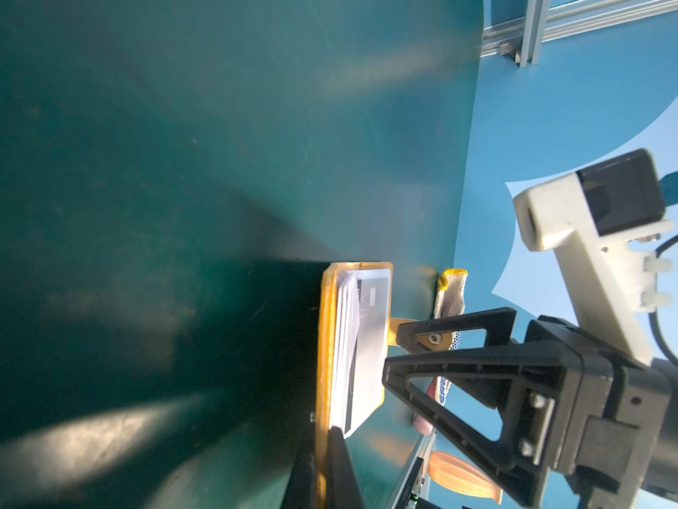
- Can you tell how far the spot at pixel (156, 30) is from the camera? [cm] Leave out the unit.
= 6.7
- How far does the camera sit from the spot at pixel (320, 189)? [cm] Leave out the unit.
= 13.3
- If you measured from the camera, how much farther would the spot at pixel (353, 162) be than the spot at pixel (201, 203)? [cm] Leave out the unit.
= 8.3
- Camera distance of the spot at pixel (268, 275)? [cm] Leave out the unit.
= 10.5
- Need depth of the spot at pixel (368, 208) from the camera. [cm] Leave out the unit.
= 18.5
